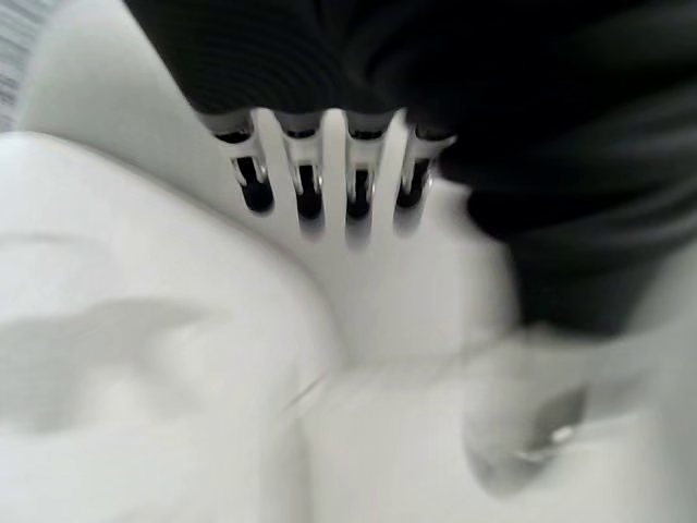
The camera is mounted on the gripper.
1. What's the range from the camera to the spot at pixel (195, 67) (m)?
0.074 m
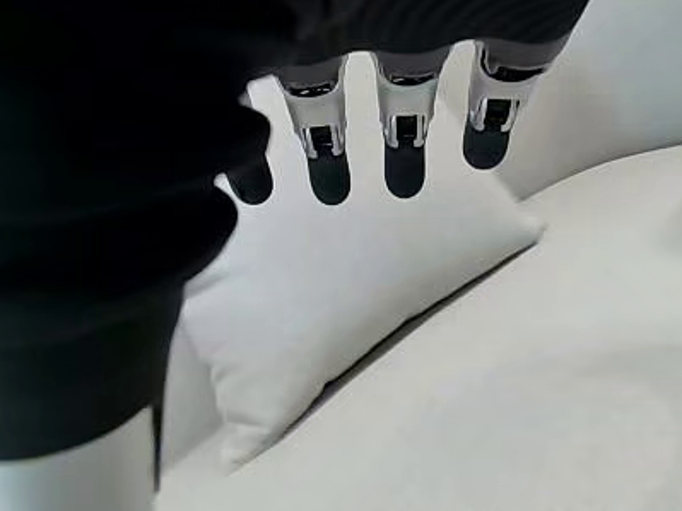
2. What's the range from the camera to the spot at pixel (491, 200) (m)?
0.535 m
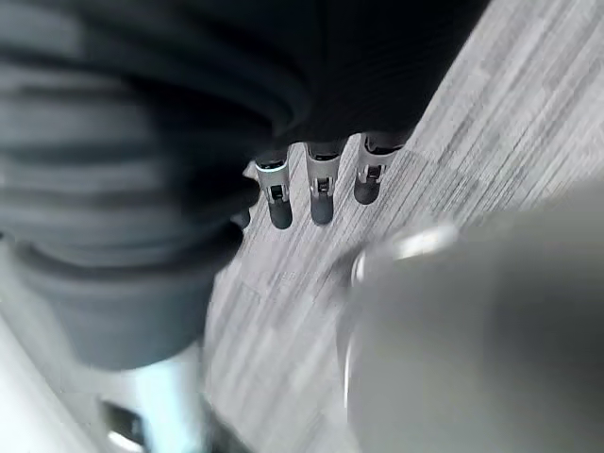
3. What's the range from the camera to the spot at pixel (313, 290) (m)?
0.694 m
